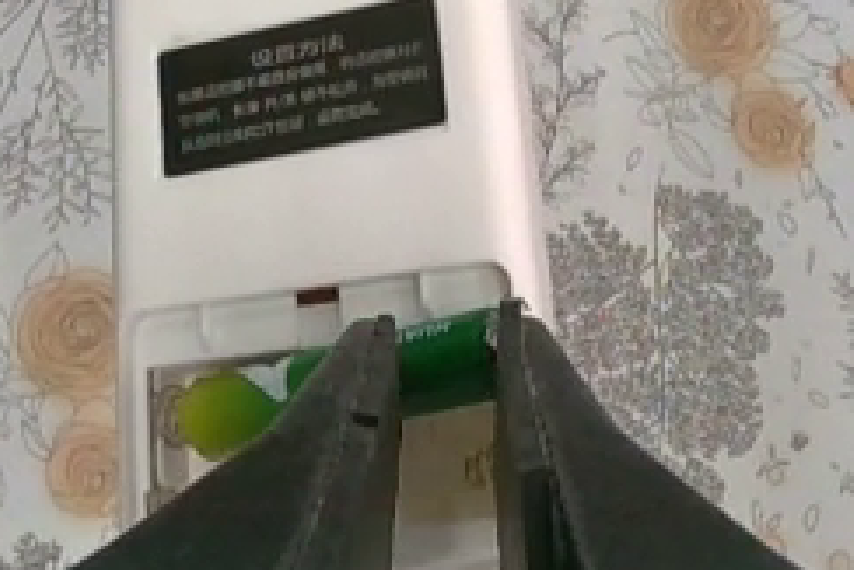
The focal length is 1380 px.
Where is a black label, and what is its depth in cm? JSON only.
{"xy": [330, 82], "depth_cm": 16.8}
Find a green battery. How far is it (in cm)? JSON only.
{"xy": [229, 407], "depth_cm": 16.2}
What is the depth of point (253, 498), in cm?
9.3
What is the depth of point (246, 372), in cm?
16.3
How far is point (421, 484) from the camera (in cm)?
15.9
